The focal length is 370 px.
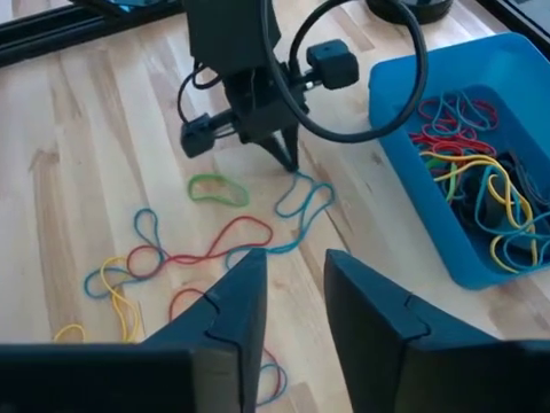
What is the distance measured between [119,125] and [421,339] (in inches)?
18.98

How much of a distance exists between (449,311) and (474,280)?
0.039 meters

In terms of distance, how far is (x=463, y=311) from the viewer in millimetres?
345

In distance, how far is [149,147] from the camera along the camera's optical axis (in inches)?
17.77

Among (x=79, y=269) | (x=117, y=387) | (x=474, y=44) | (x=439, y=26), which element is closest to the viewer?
(x=117, y=387)

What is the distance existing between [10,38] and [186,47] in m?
0.266

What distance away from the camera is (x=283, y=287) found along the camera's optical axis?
1.188 feet

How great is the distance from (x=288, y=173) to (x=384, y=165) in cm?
10.9

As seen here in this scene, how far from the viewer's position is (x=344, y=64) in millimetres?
319

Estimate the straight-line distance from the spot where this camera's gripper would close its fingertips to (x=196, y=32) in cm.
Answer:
25.9

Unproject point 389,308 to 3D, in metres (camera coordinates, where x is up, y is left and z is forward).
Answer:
(-0.019, -0.022, 0.072)

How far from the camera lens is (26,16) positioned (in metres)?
0.555

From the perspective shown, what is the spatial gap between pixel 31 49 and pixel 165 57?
0.663 feet

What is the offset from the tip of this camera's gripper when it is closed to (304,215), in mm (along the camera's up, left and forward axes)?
(9, -23, 289)

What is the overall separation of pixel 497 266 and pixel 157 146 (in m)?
0.388

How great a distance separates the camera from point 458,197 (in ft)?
1.239

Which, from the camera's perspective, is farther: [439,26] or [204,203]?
[439,26]

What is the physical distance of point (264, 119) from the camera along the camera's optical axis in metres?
0.327

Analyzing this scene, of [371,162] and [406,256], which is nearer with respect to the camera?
[406,256]

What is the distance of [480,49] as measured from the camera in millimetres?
435

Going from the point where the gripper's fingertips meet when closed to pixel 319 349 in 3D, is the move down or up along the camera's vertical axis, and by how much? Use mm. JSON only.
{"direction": "down", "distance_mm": 109}

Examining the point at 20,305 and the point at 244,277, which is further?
the point at 20,305

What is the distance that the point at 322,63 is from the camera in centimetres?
31.9

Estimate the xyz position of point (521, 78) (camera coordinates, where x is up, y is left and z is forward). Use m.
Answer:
(0.147, -0.284, 0.431)

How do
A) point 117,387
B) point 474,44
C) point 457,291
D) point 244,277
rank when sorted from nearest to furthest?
point 117,387, point 244,277, point 457,291, point 474,44

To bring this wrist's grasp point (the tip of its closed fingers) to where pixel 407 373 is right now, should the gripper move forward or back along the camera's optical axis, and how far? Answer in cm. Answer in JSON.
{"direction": "back", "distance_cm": 4.8}

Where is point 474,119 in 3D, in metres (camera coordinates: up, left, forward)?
(0.103, -0.239, 0.449)
